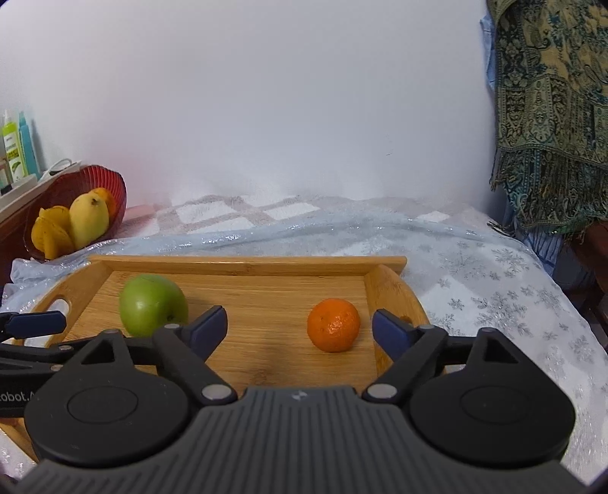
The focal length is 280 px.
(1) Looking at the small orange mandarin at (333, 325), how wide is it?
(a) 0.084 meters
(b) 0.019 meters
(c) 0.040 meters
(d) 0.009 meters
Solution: (c)
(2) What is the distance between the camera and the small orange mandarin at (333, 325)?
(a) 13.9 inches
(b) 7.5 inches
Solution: (b)
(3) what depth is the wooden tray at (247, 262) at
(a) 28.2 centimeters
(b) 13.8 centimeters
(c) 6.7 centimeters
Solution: (a)
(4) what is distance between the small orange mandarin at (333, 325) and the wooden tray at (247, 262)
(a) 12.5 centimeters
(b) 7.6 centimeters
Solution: (a)
